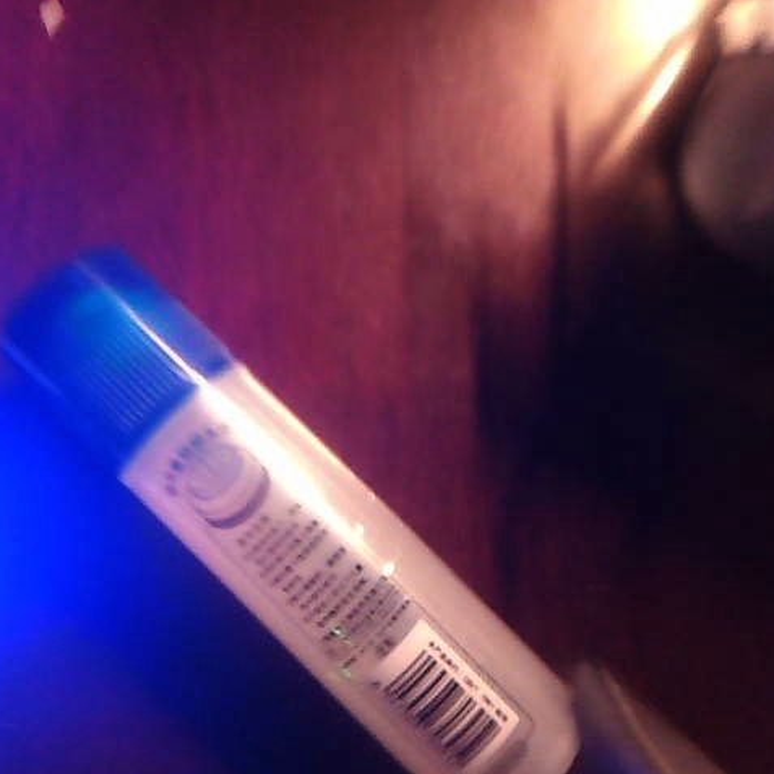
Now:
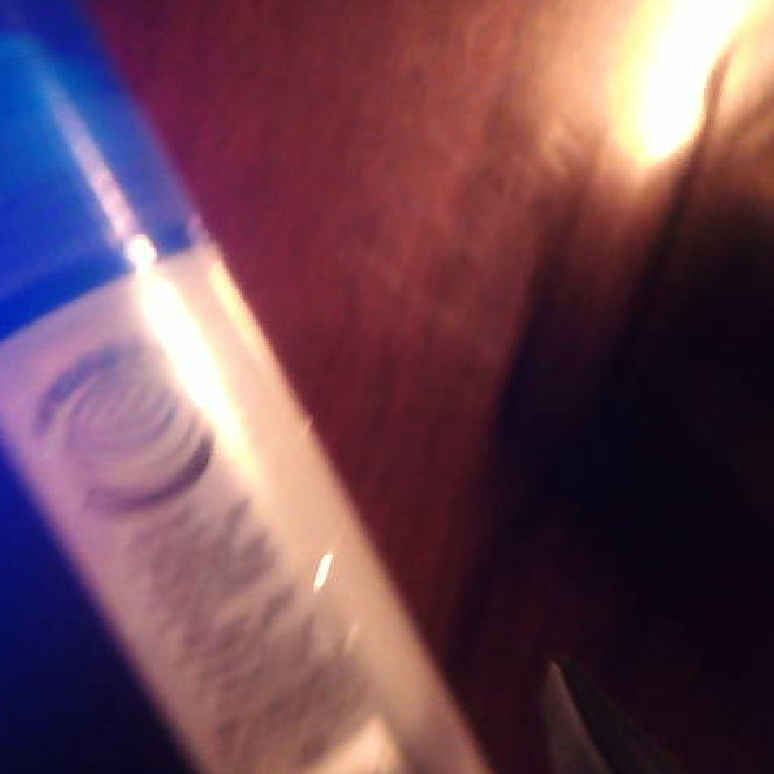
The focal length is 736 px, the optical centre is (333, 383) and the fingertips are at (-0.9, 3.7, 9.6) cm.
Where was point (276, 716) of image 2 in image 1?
[357, 627]
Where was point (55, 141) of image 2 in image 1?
[136, 333]
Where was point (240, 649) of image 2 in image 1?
[320, 588]
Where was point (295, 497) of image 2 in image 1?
[331, 494]
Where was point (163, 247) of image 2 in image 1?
[211, 372]
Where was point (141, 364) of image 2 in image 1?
[217, 439]
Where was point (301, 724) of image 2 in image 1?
[372, 628]
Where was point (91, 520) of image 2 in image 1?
[211, 537]
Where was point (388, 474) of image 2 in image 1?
[411, 480]
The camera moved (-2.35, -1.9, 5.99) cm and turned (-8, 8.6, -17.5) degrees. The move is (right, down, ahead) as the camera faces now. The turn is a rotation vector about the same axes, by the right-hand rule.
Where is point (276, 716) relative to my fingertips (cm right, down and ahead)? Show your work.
Same point in image 1: (357, 627)
Lens distortion: small
Without the rotation = (357, 627) rotated by (8, -8.6, 17.5) degrees = (191, 501)
Parallax in y = 501 − 716 = -215 px
Pixels from centre = 501 − 383 = 118 px
Depth = (focal length × move down − pixels from centre × move ahead) ÷ parallax = (736 × (-1.9) − 118 × 5.99) ÷ (-215) = (-1398.4 − 706.82) ÷ (-215) = -2105.22 ÷ (-215) = 9.8 cm
Right of the camera = (x − centre x) × depth ÷ focal length = (276 − 333) × 9.8 ÷ 736 = -0.8 cm
Down from the camera = (y − centre y) × depth ÷ focal length = (716 − 383) × 9.8 ÷ 736 = 4.4 cm
Offset = (right, down, depth) − fingertips = (-0.8, 4.4, 9.8) − (-0.9, 3.7, 9.6) = (0.1, 0.7, 0.2) cm
Between the fingers? yes
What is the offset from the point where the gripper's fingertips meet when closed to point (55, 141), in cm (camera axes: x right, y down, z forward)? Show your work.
Same point in image 1: (136, 333)
Lens distortion: small
Without the rotation = (136, 333) rotated by (8, -8.6, 17.5) degrees = (49, 144)
Parallax in x = 49 − 55 = -6 px, too small to triangulate
Depth ≈ 9.1 cm
Right of the camera = (x − centre x) × depth ÷ focal length = (55 − 333) × 9.1 ÷ 736 = -3.4 cm
Down from the camera = (y − centre y) × depth ÷ focal length = (141 − 383) × 9.1 ÷ 736 = -3.0 cm
Offset = (right, down, depth) − fingertips = (-3.4, -3.0, 9.1) − (-0.9, 3.7, 9.6) = (-2.5, -6.7, -0.5) cm
Between the fingers? no
